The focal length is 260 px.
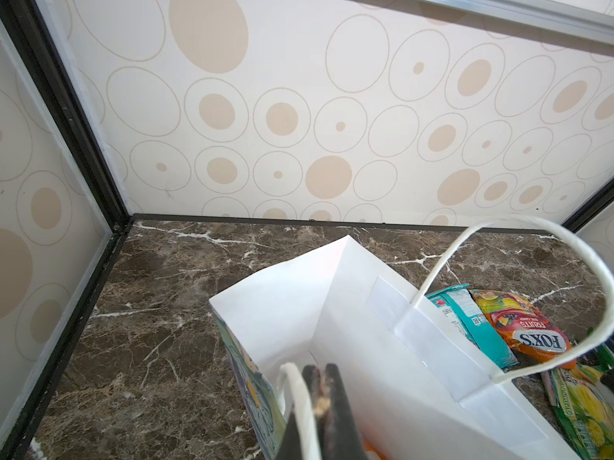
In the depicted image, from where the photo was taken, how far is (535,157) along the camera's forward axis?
58.9 cm

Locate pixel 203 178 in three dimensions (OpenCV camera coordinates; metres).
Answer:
(-0.209, -0.098, 0.546)

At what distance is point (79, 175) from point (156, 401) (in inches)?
14.89

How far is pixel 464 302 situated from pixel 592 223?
59.3cm

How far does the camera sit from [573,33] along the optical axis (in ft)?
1.252

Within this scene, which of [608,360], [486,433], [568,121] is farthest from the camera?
[568,121]

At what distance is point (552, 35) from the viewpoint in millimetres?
415

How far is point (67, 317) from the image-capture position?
44.8 centimetres

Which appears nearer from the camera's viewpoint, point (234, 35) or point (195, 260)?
point (234, 35)

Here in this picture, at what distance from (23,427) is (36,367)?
7.2cm

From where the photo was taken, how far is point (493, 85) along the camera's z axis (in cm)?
46.8

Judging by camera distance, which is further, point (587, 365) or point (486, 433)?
point (587, 365)

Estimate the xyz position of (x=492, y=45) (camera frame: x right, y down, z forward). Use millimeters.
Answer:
(312, -288, 421)

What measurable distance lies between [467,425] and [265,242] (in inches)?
17.19

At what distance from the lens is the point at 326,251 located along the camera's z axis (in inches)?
8.13

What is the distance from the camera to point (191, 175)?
537mm

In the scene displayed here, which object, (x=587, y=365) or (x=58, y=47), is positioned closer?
(x=58, y=47)

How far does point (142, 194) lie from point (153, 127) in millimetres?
150

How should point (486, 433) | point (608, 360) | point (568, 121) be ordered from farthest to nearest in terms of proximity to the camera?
point (568, 121) → point (608, 360) → point (486, 433)

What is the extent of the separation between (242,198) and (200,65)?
0.247 meters

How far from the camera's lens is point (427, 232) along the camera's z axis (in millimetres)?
651

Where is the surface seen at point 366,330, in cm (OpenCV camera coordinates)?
(5.4, 8.4, 23.1)

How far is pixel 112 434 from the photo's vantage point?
0.323 m
